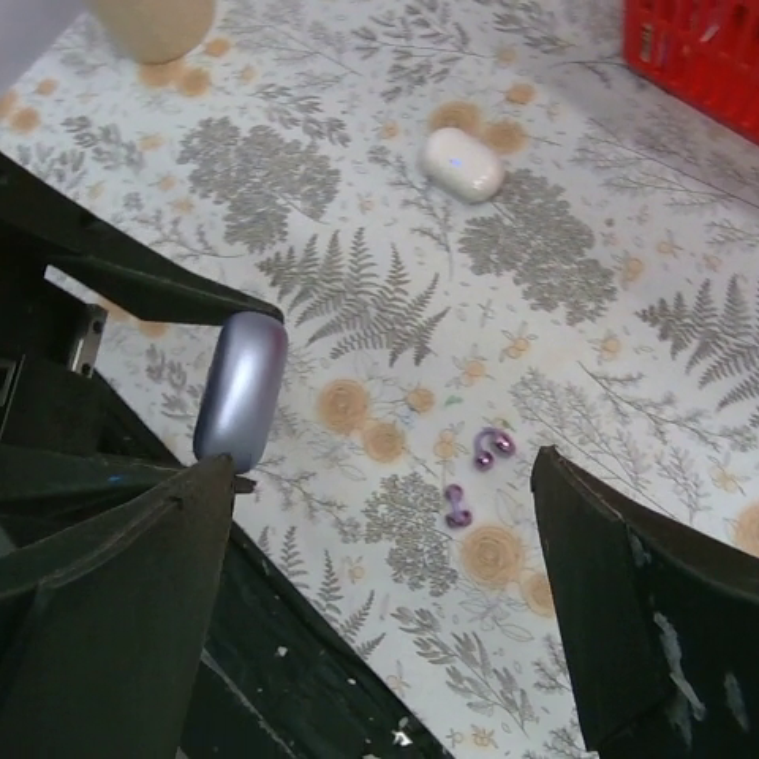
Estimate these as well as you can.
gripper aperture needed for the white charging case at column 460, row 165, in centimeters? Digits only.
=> 4.0
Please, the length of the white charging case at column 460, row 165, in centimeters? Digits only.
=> 6.5
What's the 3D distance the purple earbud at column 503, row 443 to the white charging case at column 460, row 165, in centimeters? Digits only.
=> 20.3
